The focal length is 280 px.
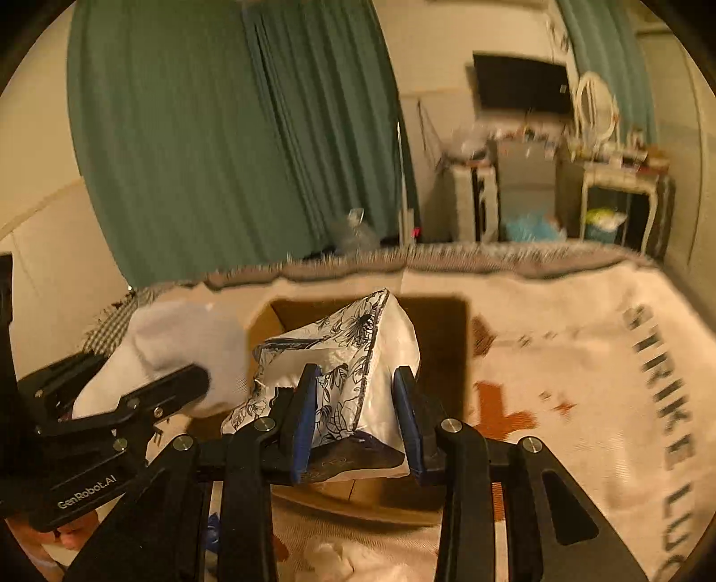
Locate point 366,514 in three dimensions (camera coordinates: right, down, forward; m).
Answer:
(0.006, 0.127, 0.128)

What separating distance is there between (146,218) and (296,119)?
4.634ft

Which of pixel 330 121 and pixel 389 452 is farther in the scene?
pixel 330 121

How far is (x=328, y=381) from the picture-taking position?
11.4 cm

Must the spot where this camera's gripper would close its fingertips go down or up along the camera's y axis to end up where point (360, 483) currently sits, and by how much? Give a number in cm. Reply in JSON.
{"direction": "down", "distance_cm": 13.6}

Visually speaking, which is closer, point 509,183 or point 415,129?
point 509,183

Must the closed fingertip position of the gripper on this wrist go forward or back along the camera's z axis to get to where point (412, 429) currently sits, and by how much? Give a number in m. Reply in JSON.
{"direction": "back", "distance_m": 0.049}

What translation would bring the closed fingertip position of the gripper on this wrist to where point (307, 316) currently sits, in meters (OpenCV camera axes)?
(-0.056, -0.018, 0.173)

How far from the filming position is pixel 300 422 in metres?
0.08

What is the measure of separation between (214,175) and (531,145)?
1.78 meters

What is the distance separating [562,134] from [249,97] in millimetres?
2183

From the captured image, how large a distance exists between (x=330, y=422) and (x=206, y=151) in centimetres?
151.9

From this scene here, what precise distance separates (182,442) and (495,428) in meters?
0.27

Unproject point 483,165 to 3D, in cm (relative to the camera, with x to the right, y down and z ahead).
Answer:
(72.3, -76.3, 131.9)

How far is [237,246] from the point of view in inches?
55.45

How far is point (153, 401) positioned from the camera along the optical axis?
0.10 meters

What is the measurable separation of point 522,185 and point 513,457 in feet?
5.64

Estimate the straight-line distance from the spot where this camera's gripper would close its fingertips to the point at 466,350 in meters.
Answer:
0.10

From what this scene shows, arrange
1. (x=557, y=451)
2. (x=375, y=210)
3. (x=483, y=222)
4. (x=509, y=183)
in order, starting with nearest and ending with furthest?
(x=557, y=451), (x=509, y=183), (x=483, y=222), (x=375, y=210)

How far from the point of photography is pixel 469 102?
1.39 metres

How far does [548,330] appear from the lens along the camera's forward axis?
29.6 cm

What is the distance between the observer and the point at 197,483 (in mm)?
55

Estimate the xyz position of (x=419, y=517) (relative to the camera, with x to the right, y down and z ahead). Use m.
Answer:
(0.035, 0.122, 0.117)

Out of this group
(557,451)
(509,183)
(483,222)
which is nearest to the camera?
(557,451)

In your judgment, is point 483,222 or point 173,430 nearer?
point 173,430

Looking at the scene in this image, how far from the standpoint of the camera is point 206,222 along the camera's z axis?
1.18m

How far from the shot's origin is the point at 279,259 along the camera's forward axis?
1797mm
